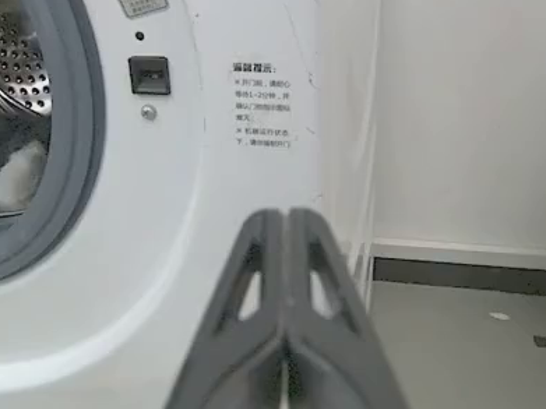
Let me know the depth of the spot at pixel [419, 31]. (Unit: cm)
82.9 centimeters
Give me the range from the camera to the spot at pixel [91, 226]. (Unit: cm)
44.9 centimeters
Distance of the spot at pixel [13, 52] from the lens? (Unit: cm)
68.2 centimeters
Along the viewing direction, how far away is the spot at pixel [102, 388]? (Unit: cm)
48.7 centimeters
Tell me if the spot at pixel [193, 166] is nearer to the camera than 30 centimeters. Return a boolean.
false
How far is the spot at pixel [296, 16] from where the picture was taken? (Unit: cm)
33.3 centimeters
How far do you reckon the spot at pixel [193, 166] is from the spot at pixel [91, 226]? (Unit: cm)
9.2 centimeters
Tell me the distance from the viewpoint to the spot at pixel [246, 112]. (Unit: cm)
36.2 centimeters
